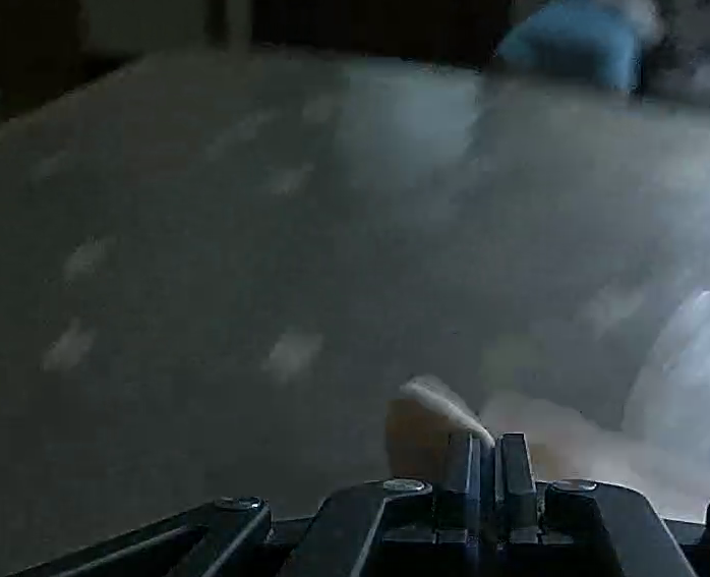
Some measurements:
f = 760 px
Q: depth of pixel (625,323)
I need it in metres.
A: around 0.305 metres
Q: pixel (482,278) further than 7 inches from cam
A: yep
